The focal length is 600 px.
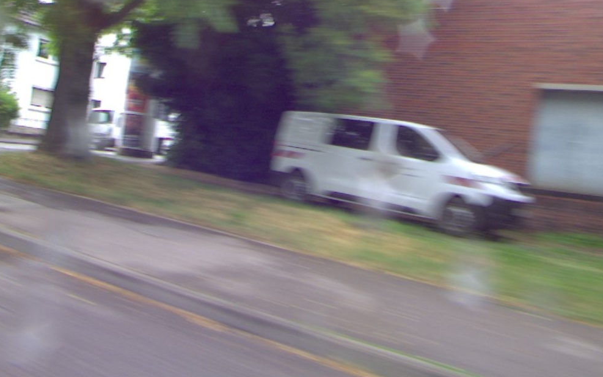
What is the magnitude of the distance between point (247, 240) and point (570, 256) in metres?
5.14

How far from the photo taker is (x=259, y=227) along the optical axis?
952 cm

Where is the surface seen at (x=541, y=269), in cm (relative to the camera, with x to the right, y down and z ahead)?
(317, 102, 829)

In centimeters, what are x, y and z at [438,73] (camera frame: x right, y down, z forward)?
(330, -270, 1455)

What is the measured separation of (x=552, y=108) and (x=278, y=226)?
25.0 feet

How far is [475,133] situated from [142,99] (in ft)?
40.4

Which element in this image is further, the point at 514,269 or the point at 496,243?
the point at 496,243

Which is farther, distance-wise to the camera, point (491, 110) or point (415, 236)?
point (491, 110)

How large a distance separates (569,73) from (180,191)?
8685 millimetres

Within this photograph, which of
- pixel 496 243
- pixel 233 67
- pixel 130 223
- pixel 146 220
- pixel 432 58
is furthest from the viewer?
pixel 233 67

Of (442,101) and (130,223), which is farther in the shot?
(442,101)

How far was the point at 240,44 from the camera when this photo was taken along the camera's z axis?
49.0 feet

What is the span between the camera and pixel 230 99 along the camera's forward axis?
16989mm

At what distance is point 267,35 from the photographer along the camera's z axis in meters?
15.3

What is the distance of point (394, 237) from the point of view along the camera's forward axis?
31.3 ft

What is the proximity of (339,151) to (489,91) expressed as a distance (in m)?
4.49

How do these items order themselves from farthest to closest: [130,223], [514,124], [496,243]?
[514,124], [496,243], [130,223]

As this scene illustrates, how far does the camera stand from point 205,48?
1669 cm

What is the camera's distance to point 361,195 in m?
11.4

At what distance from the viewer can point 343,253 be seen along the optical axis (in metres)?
8.38

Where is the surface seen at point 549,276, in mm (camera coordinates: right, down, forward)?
(3044, 1028, 7713)

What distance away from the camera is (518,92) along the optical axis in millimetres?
13687

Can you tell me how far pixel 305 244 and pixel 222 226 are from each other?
141cm
